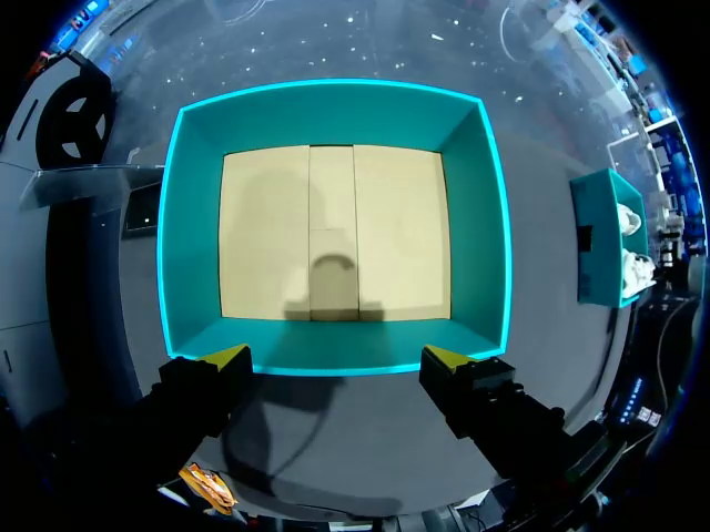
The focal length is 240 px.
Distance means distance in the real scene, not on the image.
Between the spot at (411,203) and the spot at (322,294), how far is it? around 18.7cm
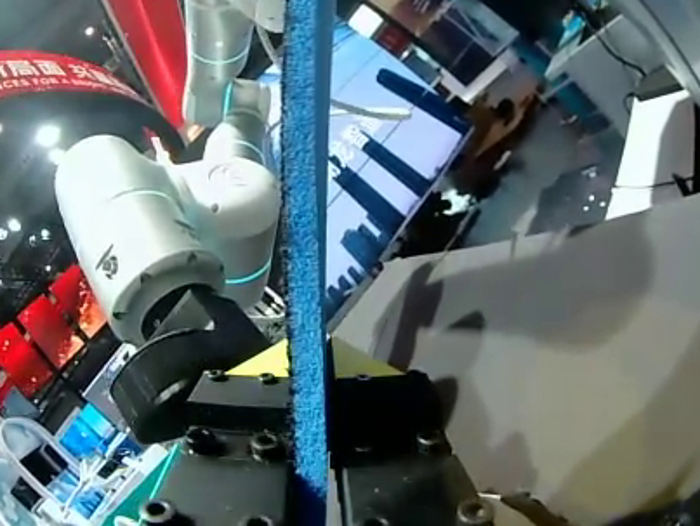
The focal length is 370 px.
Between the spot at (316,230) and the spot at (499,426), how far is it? around 29.0cm
